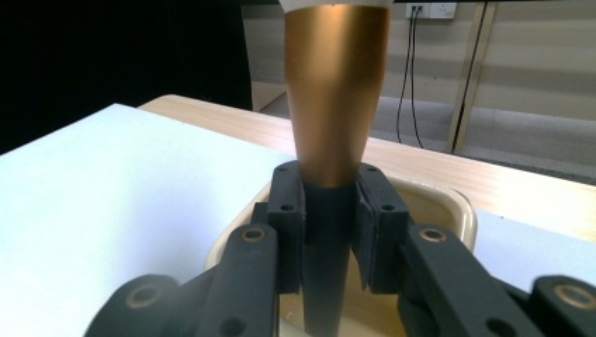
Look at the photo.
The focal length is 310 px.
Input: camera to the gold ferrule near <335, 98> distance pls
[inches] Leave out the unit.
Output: 3.0
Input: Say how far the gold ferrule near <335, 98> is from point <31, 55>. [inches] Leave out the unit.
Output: 42.6
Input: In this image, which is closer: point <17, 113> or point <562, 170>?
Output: point <17, 113>
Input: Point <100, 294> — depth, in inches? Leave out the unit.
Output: 8.9
